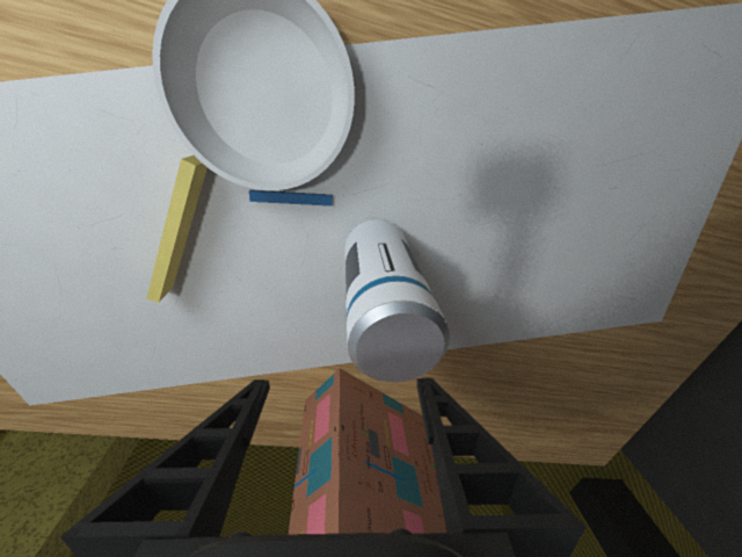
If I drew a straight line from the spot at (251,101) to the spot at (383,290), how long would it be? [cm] 16.4
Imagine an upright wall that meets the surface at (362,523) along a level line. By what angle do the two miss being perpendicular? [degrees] 90
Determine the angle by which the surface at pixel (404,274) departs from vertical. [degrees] 0
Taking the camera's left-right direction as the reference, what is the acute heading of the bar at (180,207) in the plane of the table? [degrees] 62
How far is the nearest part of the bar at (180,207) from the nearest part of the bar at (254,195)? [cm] 3.3
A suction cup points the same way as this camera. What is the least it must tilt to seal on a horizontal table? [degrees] 29
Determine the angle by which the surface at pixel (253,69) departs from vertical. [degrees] 90
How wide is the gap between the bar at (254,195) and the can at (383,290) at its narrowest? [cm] 2.6
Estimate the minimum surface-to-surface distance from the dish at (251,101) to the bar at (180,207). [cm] 0.5
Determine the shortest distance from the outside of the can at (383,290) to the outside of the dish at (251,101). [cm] 5.2
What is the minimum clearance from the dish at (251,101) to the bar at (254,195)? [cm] 1.3
